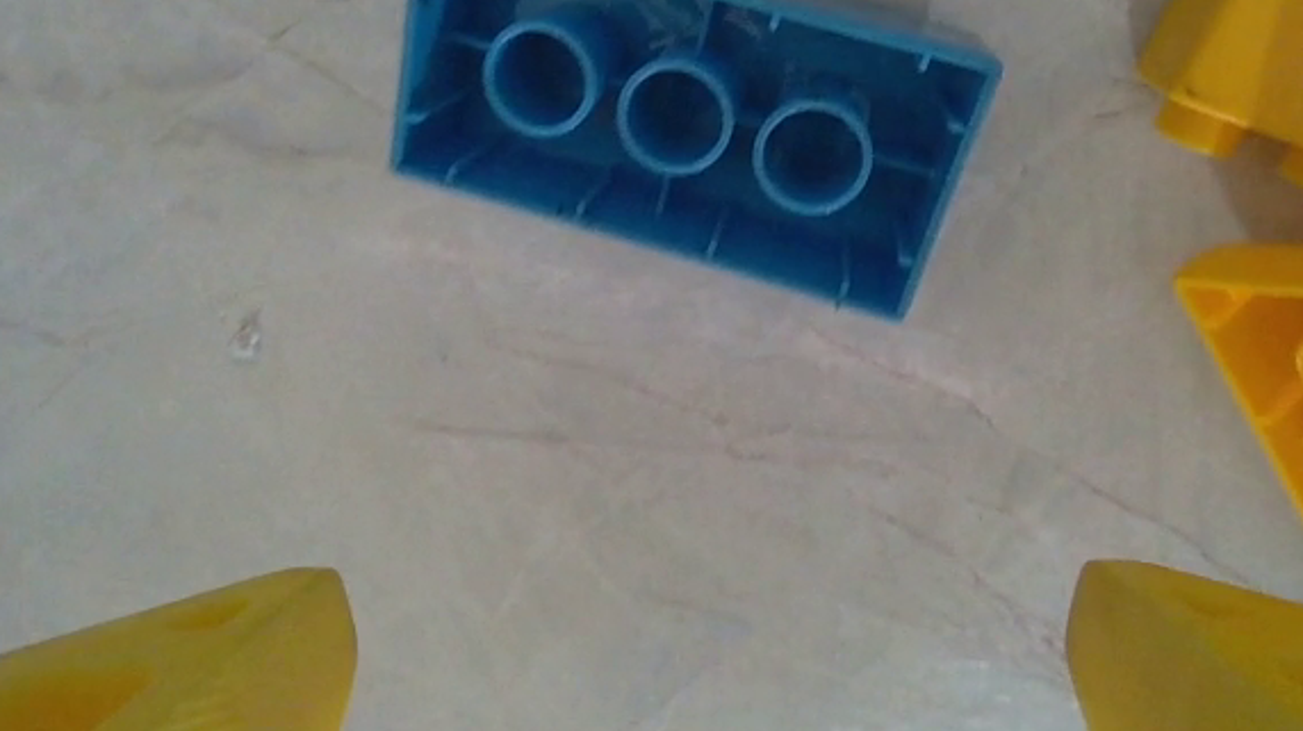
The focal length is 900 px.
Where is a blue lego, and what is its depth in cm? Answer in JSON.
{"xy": [550, 89], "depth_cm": 11.0}
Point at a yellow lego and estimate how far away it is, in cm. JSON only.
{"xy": [1292, 37], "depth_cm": 9.3}
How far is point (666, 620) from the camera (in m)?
0.160
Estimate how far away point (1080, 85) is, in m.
0.112
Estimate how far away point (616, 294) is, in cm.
13.5
